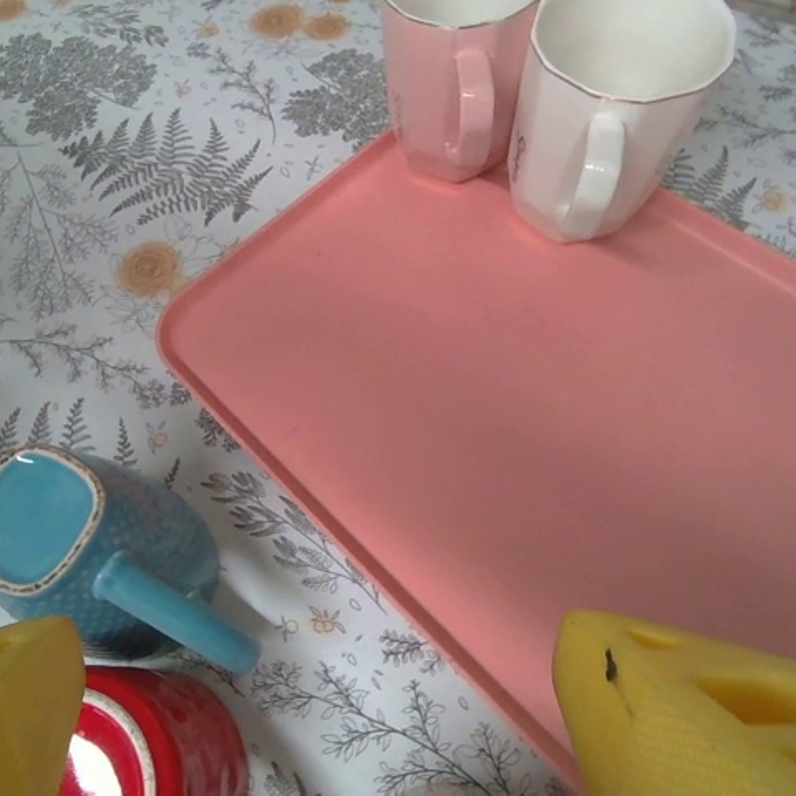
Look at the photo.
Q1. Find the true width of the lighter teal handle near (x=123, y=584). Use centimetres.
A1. It's about 1.5 centimetres across.

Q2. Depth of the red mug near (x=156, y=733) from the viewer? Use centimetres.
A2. The camera is 20.6 centimetres from the red mug near (x=156, y=733).

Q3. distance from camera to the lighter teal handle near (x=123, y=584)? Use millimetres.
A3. The camera is 224 millimetres from the lighter teal handle near (x=123, y=584).

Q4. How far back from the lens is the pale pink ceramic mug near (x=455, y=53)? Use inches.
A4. Looks like 11.8 inches.

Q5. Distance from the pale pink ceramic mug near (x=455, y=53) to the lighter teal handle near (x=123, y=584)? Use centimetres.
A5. 27.1 centimetres or so.

